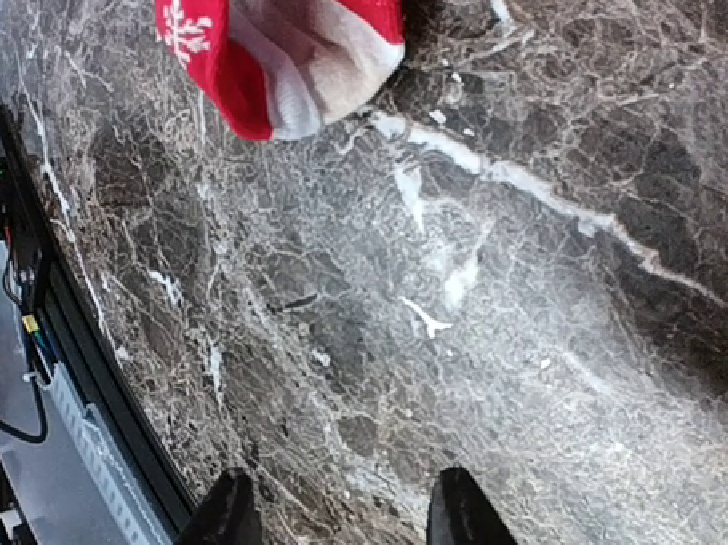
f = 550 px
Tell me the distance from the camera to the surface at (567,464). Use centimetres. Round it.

roughly 13 centimeters

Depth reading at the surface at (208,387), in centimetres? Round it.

roughly 23 centimeters

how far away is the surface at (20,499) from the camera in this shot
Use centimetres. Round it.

roughly 58 centimeters

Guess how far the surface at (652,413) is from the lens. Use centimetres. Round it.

roughly 12 centimeters

